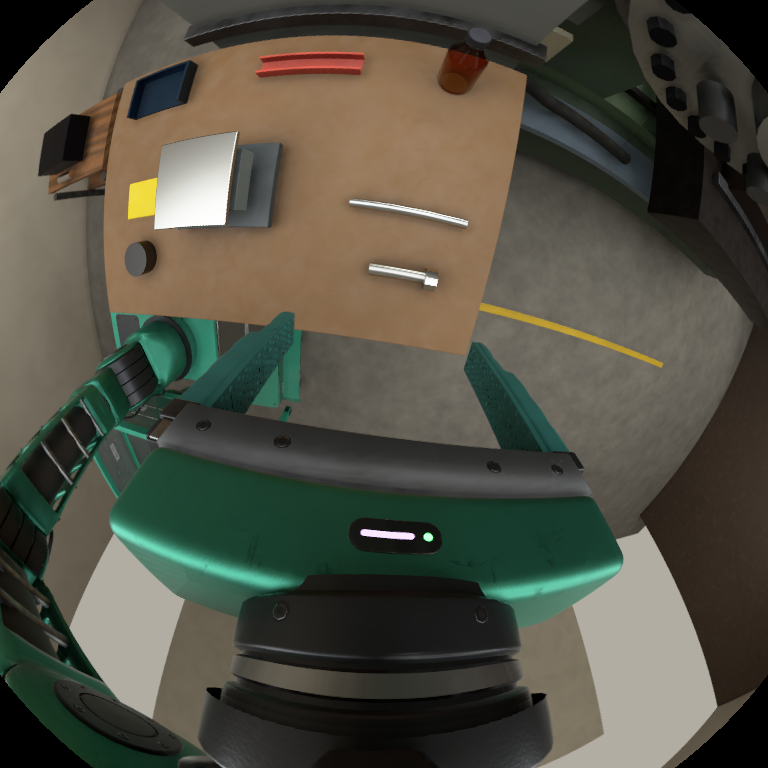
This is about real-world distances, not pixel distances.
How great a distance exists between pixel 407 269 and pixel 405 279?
0.016 m

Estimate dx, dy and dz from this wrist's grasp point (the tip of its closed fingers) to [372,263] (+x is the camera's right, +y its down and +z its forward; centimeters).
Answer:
(-1.6, -15.3, 21.1)

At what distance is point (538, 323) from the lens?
1373 millimetres

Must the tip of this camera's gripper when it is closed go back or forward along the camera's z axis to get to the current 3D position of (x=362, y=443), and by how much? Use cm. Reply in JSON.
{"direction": "back", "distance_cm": 12.9}

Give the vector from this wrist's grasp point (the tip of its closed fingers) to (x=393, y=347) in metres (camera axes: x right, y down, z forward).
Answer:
(0.049, -0.154, 1.260)

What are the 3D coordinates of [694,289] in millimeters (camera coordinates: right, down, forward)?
(2285, -695, 1164)

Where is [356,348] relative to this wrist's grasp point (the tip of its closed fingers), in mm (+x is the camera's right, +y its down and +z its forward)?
(-139, -150, 1263)

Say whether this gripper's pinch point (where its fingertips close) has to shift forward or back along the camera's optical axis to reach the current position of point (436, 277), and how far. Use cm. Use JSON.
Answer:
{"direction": "forward", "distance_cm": 20.5}

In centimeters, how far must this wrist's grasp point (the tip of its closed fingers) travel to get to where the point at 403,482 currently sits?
14.9

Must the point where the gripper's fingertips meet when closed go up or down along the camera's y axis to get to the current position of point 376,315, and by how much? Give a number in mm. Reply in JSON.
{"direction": "up", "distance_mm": 84}

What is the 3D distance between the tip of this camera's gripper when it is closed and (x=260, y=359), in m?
0.092

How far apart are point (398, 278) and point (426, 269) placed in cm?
4.5

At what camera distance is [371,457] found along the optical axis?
0.239 ft

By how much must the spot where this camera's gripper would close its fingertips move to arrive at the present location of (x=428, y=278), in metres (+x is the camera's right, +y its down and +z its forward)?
(0.067, -0.127, 0.205)

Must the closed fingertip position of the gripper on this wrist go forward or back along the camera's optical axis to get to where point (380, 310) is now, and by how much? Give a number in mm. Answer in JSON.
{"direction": "forward", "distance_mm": 266}

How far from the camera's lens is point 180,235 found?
1.271 ft

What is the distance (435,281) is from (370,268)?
0.328 ft

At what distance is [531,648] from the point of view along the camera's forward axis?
8.771 feet

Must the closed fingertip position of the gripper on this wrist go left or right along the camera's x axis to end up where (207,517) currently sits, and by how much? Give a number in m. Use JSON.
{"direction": "left", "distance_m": 0.034}

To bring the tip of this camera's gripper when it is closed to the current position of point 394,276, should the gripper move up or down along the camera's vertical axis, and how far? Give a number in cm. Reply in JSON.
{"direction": "up", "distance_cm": 13.4}
